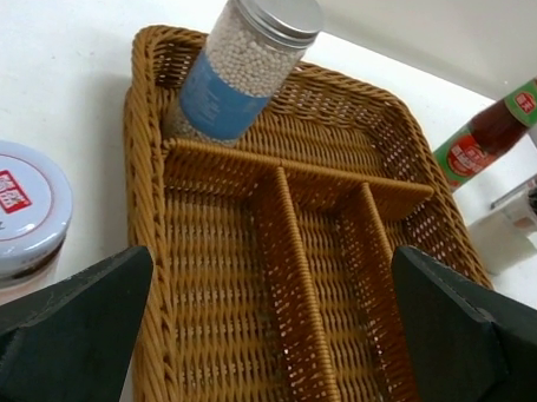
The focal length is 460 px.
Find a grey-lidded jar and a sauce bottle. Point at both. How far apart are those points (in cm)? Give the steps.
Grey-lidded jar: pixel (270, 21), depth: about 26.8 cm
Sauce bottle: pixel (493, 131), depth: about 47.5 cm
Difference in the image plane: about 22.7 cm
Depth difference = 47.5 - 26.8 = 20.7 cm
Straight-line distance = sqrt(difference in the image plane^2 + depth difference^2) = sqrt(22.7^2 + 20.7^2) = 30.7 cm
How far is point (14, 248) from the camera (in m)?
0.188
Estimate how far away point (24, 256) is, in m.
0.190
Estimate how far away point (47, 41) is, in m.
0.377
